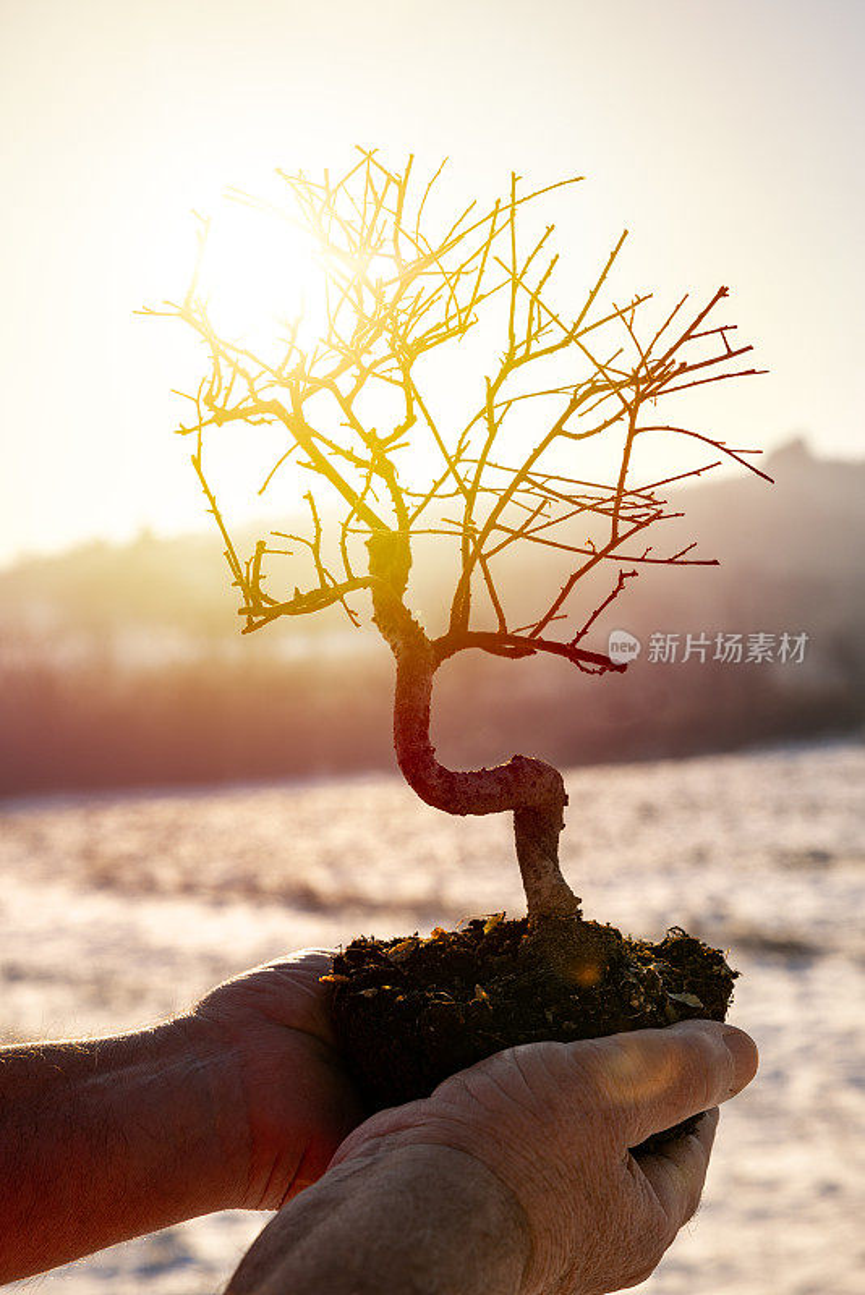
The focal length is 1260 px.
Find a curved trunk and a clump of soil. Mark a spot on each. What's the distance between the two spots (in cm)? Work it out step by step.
Curved trunk: at (467, 785), depth ≈ 50.4 cm
Clump of soil: at (509, 997), depth ≈ 48.1 cm
Gap across the image ≈ 8.0 cm
Depth gap = 50.4 - 48.1 = 2.3 cm
Straight-line distance = √(gap across the image² + depth gap²) = √(8.0² + 2.3²) = 8.3 cm
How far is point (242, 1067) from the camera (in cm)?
51.4
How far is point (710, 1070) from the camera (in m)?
0.477
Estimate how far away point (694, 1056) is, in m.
0.471
